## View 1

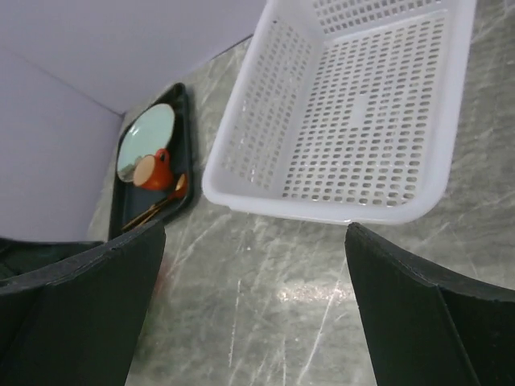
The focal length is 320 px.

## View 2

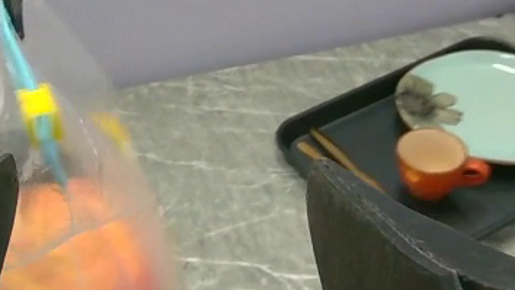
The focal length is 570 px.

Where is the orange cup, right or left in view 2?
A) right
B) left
A) right
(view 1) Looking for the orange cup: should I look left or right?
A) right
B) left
B) left
